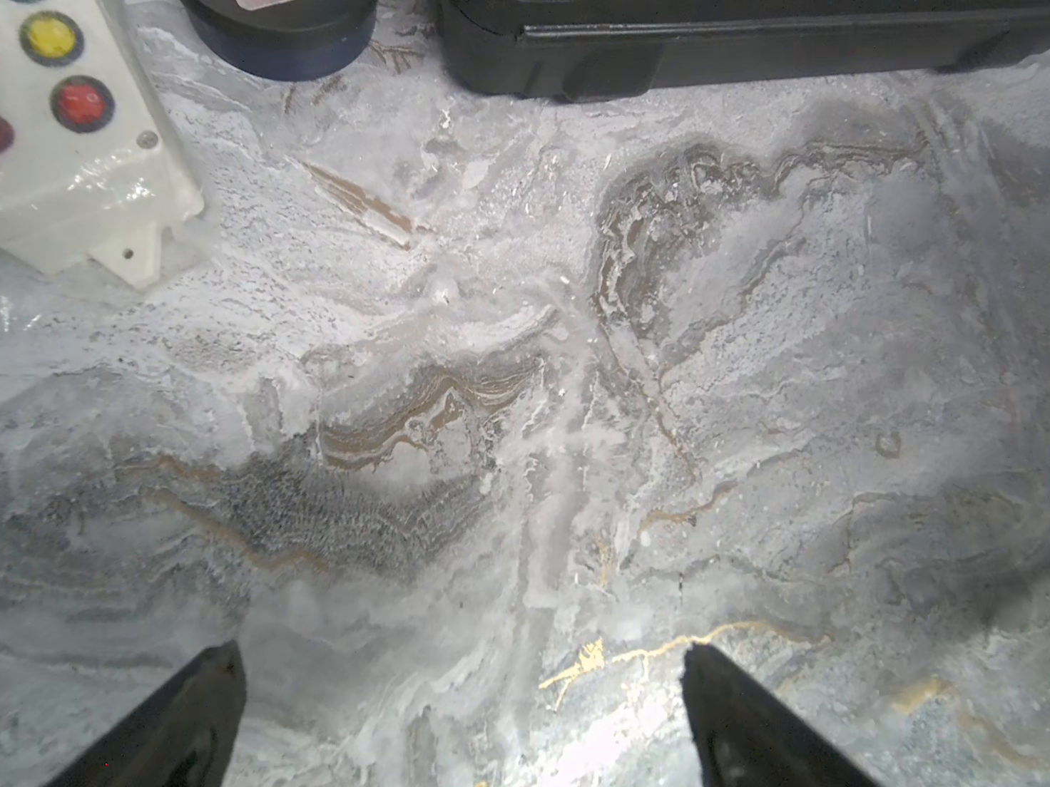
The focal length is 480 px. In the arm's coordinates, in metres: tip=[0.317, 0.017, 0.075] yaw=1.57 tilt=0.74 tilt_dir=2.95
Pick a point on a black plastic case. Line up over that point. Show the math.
Black plastic case: at (561, 48)
Spot straight below the gripper: (429, 620)
Error right in the image ≈ 0.043 m
Error up in the image ≈ 0.188 m
Image right, in the arm's axes = (cos(yaw), sin(yaw)) = (cos(1.57), sin(1.57)) = (0.001, 1.000)
Image up, in the arm's axes = (-sin(yaw), cos(yaw)) = (-1.000, 0.001)
Move = error right · image right + error up · image up = 0.043 · (0.001, 1.000) + 0.188 · (-1.000, 0.001) = (-0.188, 0.043) m
New position = tip + move = (0.317, 0.017) + (-0.188, 0.043) = (0.129, 0.060) m
Length of the move = √((-0.188)² + 0.043²) = 0.193 m
Lined up before the move (within 0.02 m)? 0.193 ≥ 0.02, so no
